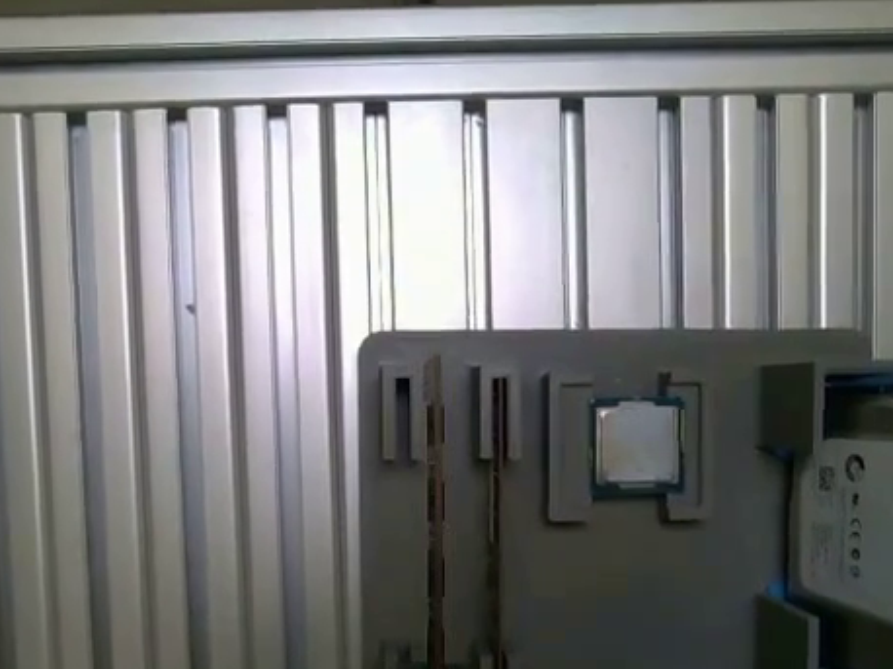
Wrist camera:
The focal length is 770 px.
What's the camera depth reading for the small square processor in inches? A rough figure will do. 12 in.
